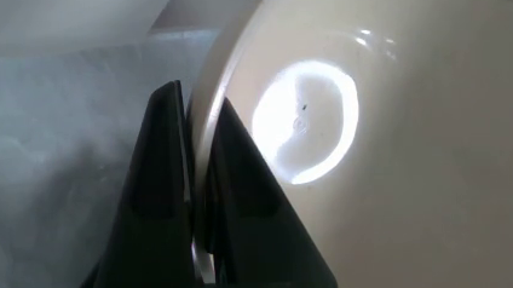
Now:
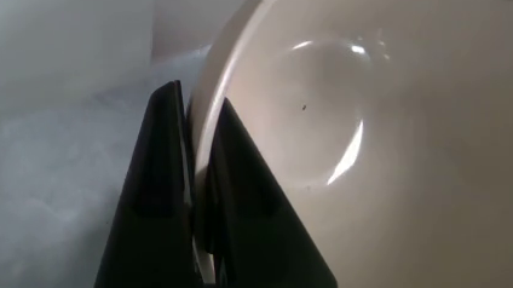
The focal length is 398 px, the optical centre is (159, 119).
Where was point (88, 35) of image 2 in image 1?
out of view
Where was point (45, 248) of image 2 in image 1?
[13, 183]
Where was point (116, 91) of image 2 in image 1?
[103, 52]
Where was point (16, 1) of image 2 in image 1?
out of view
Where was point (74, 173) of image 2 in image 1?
[51, 119]
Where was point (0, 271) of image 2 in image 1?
out of view
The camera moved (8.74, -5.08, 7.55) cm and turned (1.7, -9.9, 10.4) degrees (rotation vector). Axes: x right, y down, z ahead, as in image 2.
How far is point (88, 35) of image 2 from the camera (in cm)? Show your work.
Same point in image 1: out of view, so can't triangulate
Estimated depth ≈ 41.5 cm
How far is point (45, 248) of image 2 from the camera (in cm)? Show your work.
Same point in image 1: (13, 183)
Lens distortion: small
With the camera's turn undone = (13, 183) rotated by (-1.7, 9.9, -10.4) degrees = (100, 210)
Parallax in x = 100 - 45 = 55 px
Pixels from centre = 100 - 159 = -59 px
Depth = (focal length × move right - pixels from centre × move ahead) / parallax = (398 × 8.74 - (-59) × 7.55) / 55 = (3478.52 - (-445.45)) / 55 = 3923.97 / 55 = 71.3 cm
